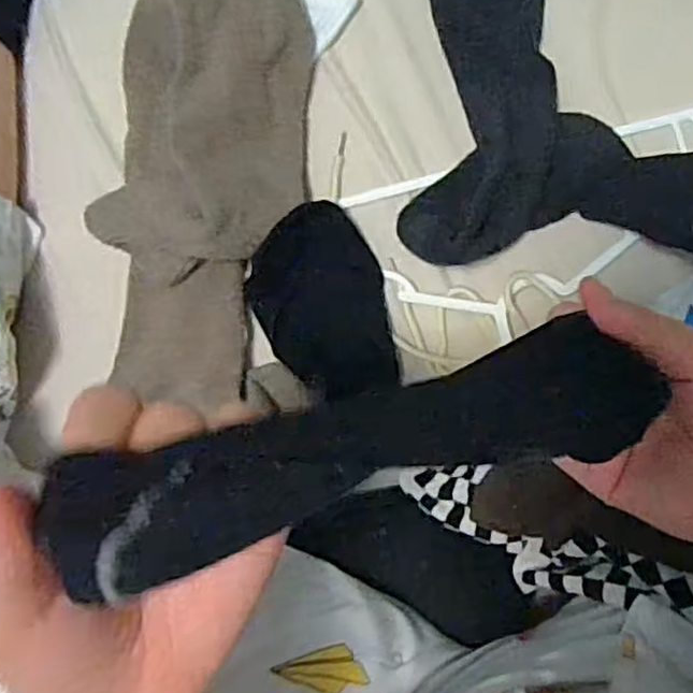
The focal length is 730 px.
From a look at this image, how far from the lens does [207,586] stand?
10.95 inches

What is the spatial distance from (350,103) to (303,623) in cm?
33.3

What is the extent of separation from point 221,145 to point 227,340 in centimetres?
12.4

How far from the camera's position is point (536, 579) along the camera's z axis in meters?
0.471

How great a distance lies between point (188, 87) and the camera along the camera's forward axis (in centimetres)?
47.7

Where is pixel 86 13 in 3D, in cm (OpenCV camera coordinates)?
(-17.8, -24.0, 55.3)

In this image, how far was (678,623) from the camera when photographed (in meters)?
0.389

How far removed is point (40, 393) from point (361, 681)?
0.900 feet

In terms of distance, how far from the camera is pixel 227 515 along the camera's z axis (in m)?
0.226

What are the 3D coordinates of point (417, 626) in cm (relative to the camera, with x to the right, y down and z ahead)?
(5.0, 17.3, 48.2)

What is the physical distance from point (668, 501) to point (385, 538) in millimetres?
247

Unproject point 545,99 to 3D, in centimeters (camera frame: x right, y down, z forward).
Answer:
(13.5, -16.9, 46.9)

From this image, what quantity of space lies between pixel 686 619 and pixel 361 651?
188 mm

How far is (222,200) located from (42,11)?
0.782ft

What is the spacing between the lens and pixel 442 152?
1.648ft

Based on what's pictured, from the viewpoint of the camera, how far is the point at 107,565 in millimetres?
212

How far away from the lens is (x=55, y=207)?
1.757 ft

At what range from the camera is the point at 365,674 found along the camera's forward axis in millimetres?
450
